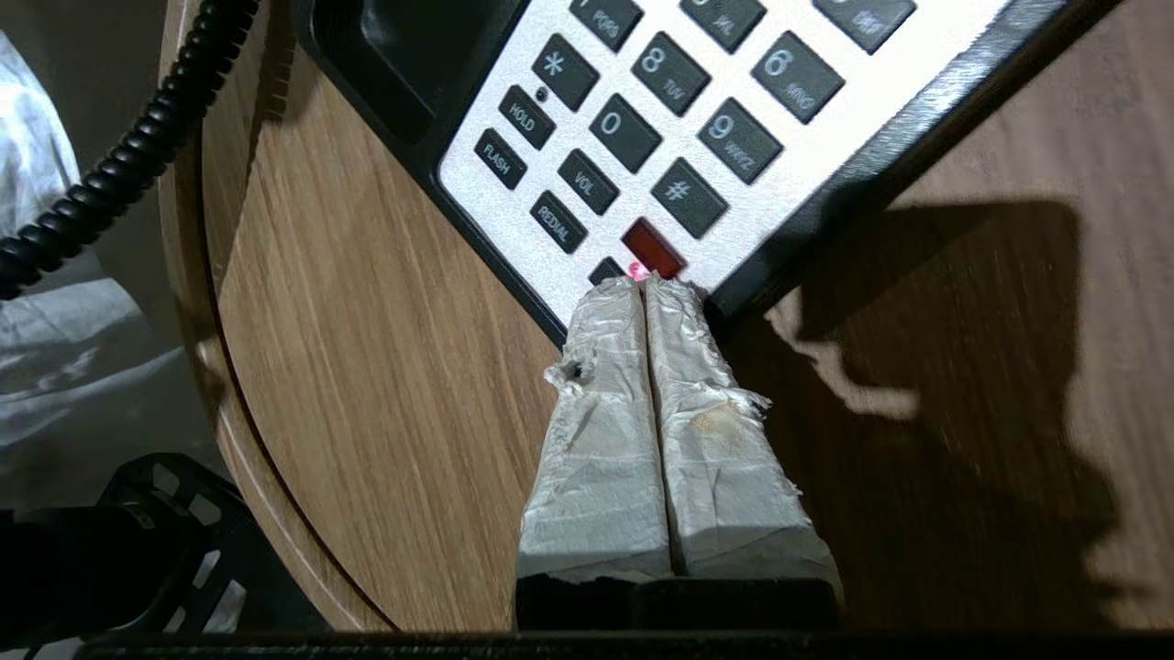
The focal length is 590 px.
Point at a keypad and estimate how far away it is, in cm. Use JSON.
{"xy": [660, 128], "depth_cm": 12.8}
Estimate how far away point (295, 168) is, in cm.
22.6
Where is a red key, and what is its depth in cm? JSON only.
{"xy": [654, 250], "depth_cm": 13.4}
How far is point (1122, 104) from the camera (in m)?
0.117
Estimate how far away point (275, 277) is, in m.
0.241
